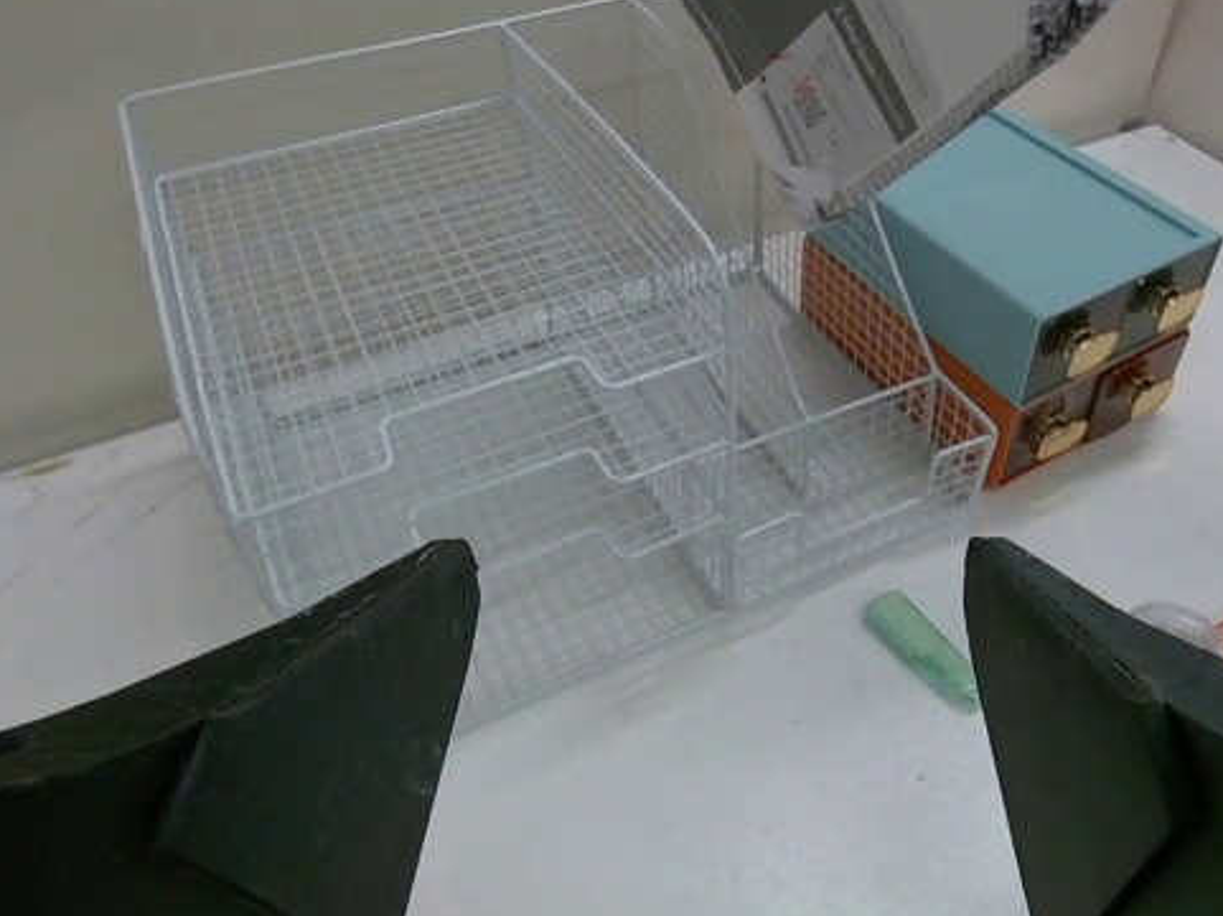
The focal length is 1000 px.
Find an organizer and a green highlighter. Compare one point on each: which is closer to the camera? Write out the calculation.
Organizer: pixel (476, 270), depth ≈ 73.9 cm
Green highlighter: pixel (893, 619), depth ≈ 58.2 cm
Compare the depths: 58.2 < 73.9
Closer to the camera: green highlighter
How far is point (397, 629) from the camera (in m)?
0.119
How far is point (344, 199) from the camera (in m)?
0.640
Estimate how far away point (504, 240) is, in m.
0.726
